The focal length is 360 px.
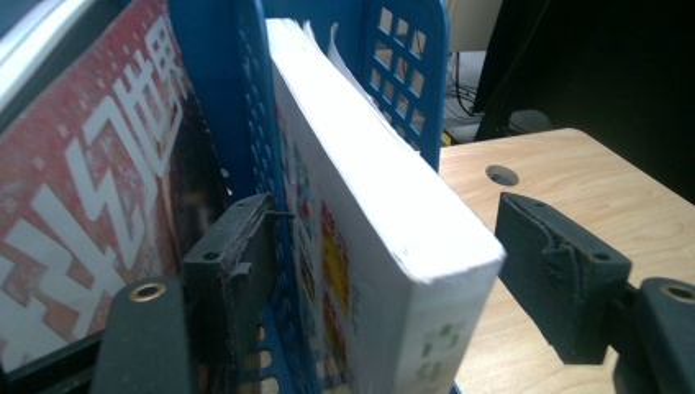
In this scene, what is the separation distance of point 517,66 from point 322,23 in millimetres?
1480

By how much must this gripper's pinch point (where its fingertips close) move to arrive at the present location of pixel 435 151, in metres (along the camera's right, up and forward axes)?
(0.036, 0.031, 0.073)

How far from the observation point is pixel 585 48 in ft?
4.567

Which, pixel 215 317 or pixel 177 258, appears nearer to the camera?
pixel 215 317

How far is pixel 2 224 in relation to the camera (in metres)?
0.066

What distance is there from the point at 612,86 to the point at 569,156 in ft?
3.365

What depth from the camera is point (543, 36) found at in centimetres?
137.5

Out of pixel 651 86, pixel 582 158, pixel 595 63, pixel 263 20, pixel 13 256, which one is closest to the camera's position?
pixel 13 256

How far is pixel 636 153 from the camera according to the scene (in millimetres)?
1273

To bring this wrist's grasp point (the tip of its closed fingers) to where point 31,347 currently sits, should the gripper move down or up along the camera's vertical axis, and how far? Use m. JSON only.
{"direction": "down", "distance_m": 0.019}

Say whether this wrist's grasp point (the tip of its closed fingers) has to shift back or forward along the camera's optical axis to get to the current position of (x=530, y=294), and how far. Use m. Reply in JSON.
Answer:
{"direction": "back", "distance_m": 0.028}

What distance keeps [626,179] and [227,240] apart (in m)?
0.668

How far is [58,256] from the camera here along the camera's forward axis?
0.079 meters

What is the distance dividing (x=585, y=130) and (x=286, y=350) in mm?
1613

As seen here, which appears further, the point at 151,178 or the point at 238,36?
the point at 238,36

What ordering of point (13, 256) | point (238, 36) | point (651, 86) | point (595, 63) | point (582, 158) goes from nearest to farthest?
point (13, 256)
point (238, 36)
point (582, 158)
point (651, 86)
point (595, 63)

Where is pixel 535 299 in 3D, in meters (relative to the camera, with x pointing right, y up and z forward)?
(0.044, -0.024, 0.084)

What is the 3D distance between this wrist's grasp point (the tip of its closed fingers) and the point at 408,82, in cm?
11.3

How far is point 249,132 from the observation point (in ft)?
0.761

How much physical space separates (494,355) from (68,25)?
0.367 metres

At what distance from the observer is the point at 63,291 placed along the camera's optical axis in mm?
79

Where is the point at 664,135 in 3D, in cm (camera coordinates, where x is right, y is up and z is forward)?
(105.8, 20.7, 118.0)

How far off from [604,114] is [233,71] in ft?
5.218

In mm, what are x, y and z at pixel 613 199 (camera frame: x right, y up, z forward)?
(386, -3, 513)

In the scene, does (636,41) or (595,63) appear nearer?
(636,41)

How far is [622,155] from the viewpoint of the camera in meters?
1.326

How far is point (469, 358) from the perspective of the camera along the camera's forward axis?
1.045ft
